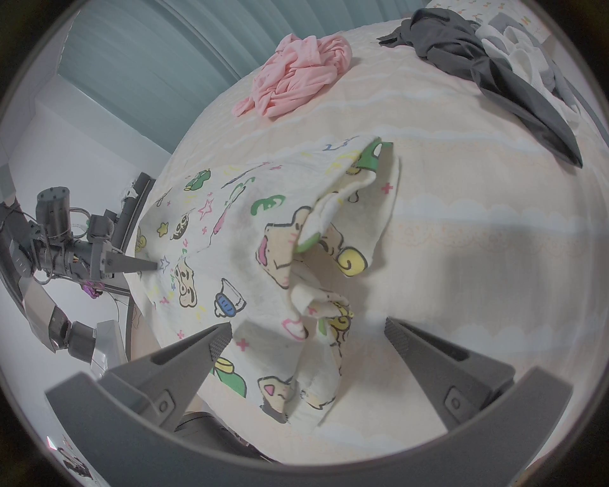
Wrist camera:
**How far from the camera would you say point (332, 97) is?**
I'd estimate 182 mm.

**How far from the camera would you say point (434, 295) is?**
I'd estimate 73 mm.

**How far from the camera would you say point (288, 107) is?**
I'd estimate 210 mm.

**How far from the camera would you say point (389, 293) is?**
I'd estimate 86 mm.

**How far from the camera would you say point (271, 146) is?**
I'd estimate 199 mm.

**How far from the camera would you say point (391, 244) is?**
I'd estimate 94 mm.

